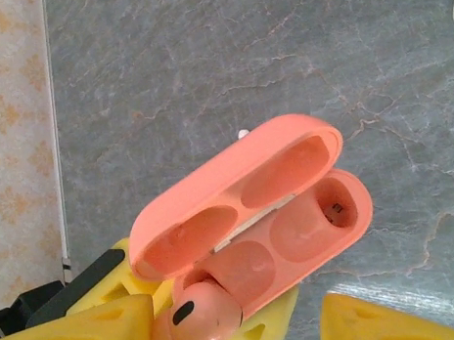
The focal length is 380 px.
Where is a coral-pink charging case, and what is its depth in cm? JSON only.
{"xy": [265, 212], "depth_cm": 10.0}
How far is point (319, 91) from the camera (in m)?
0.335
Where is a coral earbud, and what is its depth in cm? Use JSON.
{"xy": [204, 317], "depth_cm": 9.6}
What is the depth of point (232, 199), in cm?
9.0
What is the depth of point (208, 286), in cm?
10.0
